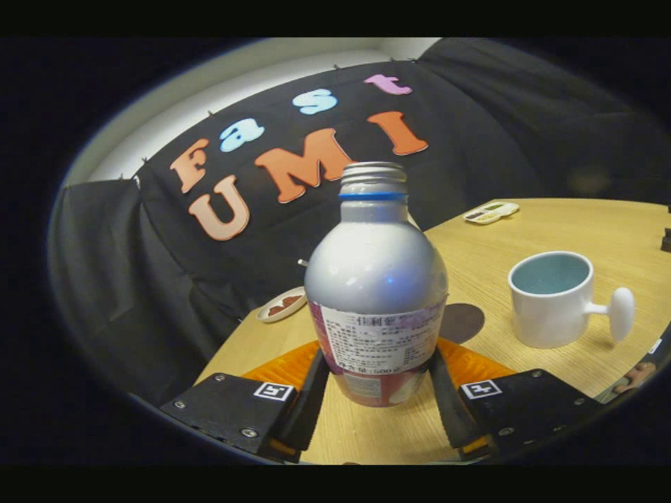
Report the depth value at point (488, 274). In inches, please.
I'd estimate 10.5 inches.

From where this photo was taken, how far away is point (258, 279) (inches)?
32.4 inches, roughly.

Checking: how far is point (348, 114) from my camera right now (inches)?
Around 25.1 inches.

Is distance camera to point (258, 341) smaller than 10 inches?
no

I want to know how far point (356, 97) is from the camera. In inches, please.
About 24.2 inches.

